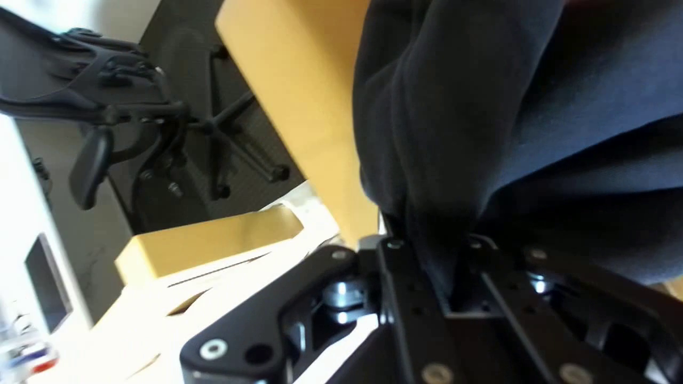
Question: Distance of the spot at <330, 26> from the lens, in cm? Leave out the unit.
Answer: 45.7

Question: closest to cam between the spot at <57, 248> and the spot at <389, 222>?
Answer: spot at <389, 222>

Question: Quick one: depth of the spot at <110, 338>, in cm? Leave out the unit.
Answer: 57.6

